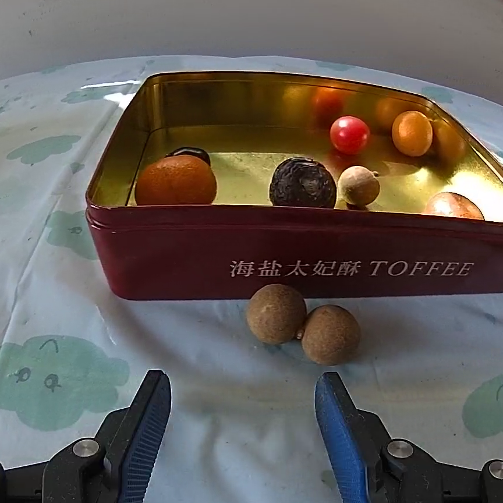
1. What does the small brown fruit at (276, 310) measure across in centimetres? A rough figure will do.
2 cm
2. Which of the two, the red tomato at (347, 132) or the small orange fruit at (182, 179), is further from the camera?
the red tomato
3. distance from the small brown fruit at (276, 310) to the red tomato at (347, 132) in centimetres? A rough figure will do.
17 cm
